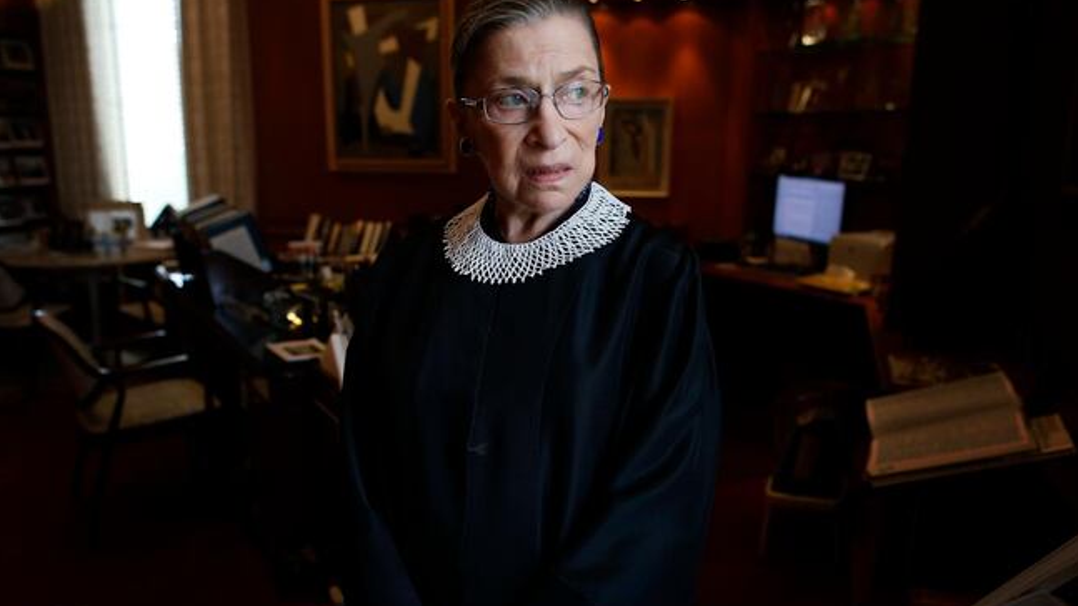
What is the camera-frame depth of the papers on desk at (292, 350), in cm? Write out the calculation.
Edge pixels: (268, 352), (326, 345)
Real span across the view ~ 17.7 cm
Span in the image = sqrt((326 - 268)**2 + (352 - 345)**2) = 58 px
Focal length ~ 840 px
Depth = focal length * real span / span in the image = 840 * 17.7 / 58 = 256.3 cm
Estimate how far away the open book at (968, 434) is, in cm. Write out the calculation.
Edge pixels: (864, 471), (1069, 435)
Real span across the view ~ 38.7 cm
Span in the image = sqrt((1069 - 864)**2 + (471 - 435)**2) = 208 px
Depth = focal length * real span / span in the image = 840 * 38.7 / 208 = 156.3 cm
